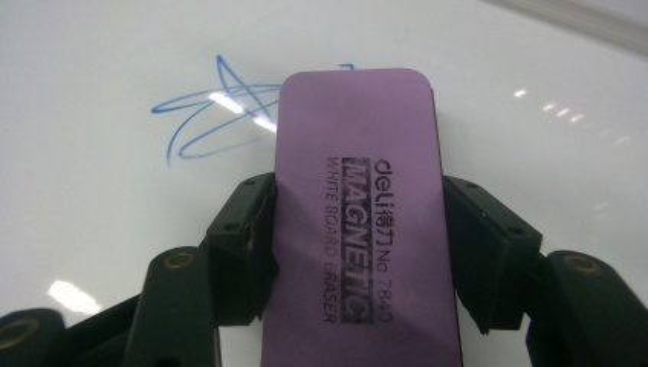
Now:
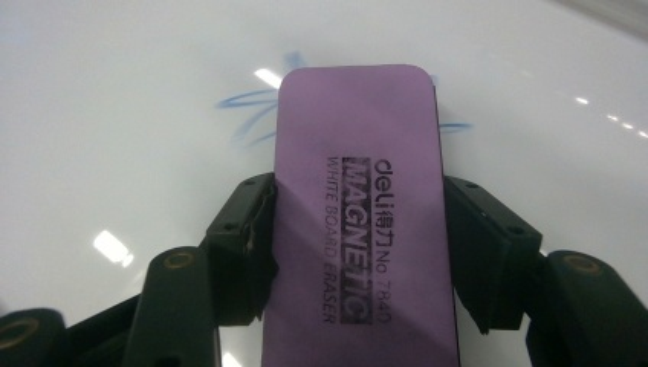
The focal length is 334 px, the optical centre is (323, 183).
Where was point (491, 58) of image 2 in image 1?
[404, 43]
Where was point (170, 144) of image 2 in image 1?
[101, 156]
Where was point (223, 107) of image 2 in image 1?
[153, 114]
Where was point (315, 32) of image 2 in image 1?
[238, 35]
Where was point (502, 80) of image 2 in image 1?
[416, 61]
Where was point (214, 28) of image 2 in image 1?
[138, 39]
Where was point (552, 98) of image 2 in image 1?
[462, 73]
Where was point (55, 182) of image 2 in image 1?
out of view
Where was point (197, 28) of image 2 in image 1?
[120, 41]
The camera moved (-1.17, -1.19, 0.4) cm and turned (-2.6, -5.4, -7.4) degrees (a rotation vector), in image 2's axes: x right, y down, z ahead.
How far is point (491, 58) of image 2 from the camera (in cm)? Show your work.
Same point in image 1: (404, 43)
Lens distortion: small
With the camera's turn undone = (404, 43) rotated by (2.6, 5.4, 7.4) degrees = (460, 35)
Parallax in x = 460 − 491 = -31 px
Pixels from centre = 460 − 323 = 137 px
Depth = (focal length × move right − pixels from centre × move ahead) ÷ parallax = (334 × (-1.17) − 137 × 0.4) ÷ (-31) = (-390.78 − 54.8) ÷ (-31) = -445.58 ÷ (-31) = 14.4 cm
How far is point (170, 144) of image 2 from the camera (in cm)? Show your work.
Same point in image 1: (101, 156)
Lens distortion: small
With the camera's turn undone = (101, 156) rotated by (2.6, 5.4, 7.4) degrees = (148, 118)
Parallax in y = 118 − 144 = -26 px
Pixels from centre = 118 − 183 = -65 px
Depth = (focal length × move down − pixels from centre × move ahead) ÷ parallax = (334 × (-1.19) − (-65) × 0.4) ÷ (-26) = (-397.46 − (-26)) ÷ (-26) = -371.46 ÷ (-26) = 14.3 cm
